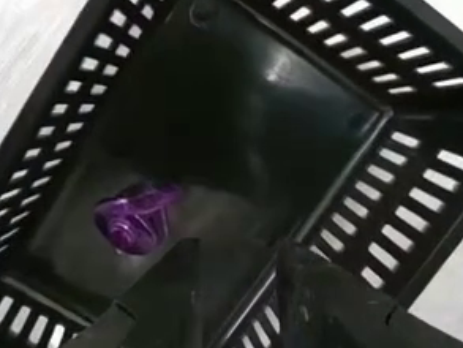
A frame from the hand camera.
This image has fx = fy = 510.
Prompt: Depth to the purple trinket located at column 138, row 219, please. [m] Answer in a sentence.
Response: Measured from the camera, the purple trinket located at column 138, row 219 is 0.176 m away.

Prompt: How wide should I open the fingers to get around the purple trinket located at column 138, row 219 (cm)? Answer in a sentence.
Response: For the purple trinket located at column 138, row 219, the width is 2.6 cm.

